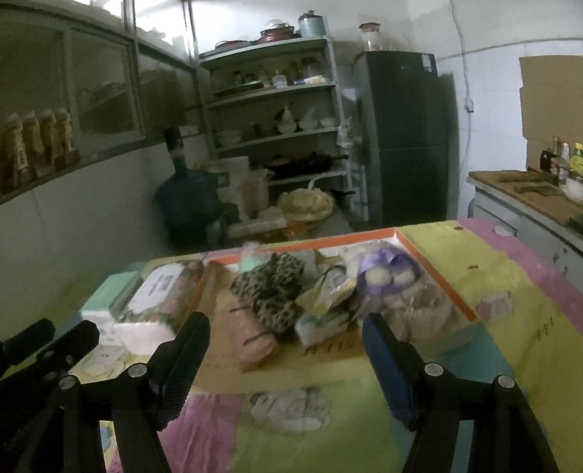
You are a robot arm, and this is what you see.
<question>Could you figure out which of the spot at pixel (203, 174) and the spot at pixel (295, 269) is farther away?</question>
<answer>the spot at pixel (203, 174)</answer>
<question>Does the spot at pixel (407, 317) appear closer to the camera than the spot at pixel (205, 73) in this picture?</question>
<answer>yep</answer>
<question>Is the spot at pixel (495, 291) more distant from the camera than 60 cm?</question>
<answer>nope</answer>
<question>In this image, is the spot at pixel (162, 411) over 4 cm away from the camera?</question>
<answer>yep</answer>
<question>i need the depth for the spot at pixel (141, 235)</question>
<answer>87.5 cm</answer>
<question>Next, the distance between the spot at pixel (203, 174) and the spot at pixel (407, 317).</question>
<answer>98.3 cm</answer>
